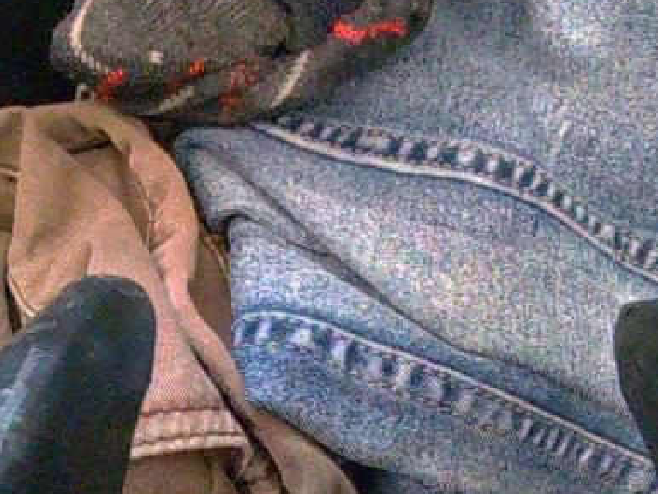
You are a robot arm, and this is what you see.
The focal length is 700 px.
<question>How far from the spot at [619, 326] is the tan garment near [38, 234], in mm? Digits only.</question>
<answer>119</answer>
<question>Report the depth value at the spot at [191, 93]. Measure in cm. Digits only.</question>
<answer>17.0</answer>
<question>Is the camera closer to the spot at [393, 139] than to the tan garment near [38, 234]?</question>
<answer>No</answer>
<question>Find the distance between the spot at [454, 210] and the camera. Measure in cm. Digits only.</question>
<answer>16.7</answer>
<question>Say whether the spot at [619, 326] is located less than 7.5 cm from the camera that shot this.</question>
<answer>No</answer>
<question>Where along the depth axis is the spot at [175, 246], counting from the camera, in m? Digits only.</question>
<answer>0.158</answer>
